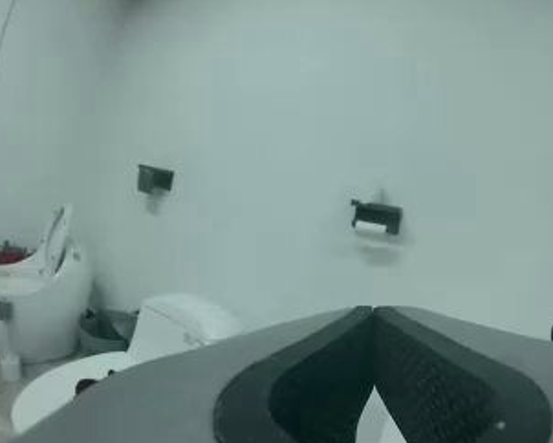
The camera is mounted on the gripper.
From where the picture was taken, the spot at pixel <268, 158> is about 115.6 cm away.
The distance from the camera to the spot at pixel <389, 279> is 93.1 cm.
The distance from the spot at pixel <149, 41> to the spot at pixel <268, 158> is 129.4 cm.
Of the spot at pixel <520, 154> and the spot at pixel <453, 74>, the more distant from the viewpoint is the spot at pixel <453, 74>.
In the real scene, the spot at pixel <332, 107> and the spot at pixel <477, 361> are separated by 109.4 cm, point to point.
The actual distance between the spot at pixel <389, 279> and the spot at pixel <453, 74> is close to 81.7 cm.
